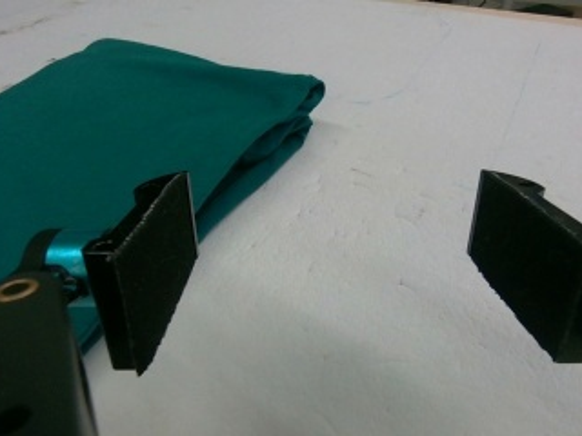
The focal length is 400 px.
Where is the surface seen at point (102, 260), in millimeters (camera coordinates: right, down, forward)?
(-33, 8, 70)

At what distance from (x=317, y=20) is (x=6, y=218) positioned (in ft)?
1.009

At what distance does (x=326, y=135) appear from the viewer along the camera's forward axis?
0.238 m

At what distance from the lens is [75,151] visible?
0.235 m

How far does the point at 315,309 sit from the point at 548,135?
0.578ft

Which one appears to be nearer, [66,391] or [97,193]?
[66,391]

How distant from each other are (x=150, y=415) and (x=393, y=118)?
0.671 feet

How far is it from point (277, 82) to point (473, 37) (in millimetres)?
197

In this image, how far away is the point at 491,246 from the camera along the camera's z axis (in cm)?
9.8

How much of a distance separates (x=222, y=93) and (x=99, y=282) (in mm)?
208

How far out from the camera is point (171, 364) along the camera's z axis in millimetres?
142

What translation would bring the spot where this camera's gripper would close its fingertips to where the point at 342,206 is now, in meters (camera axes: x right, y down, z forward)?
(0.014, -0.012, 0.082)

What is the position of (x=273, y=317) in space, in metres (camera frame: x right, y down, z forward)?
(-0.007, 0.038, 0.153)

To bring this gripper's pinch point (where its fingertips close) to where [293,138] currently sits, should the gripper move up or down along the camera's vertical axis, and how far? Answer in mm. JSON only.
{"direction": "up", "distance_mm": 53}

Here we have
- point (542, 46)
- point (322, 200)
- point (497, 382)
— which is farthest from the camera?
point (542, 46)

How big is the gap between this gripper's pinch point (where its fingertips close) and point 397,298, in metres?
0.057

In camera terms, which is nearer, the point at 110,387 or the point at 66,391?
the point at 66,391

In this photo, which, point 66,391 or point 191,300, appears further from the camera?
point 191,300

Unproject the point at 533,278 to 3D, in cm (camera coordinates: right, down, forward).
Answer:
(5.3, 1.3, 8.4)

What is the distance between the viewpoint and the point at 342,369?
0.445 feet

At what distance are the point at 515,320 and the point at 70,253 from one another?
0.477 feet

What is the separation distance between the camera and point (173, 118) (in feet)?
0.817

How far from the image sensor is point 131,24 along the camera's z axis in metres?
0.403

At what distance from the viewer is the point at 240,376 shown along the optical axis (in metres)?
0.137

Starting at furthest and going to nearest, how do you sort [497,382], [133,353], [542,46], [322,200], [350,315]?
[542,46] → [322,200] → [350,315] → [497,382] → [133,353]

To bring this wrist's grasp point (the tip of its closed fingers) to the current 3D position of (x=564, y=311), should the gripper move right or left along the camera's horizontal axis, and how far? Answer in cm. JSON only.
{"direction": "right", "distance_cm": 4.2}

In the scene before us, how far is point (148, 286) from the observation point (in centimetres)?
8.2
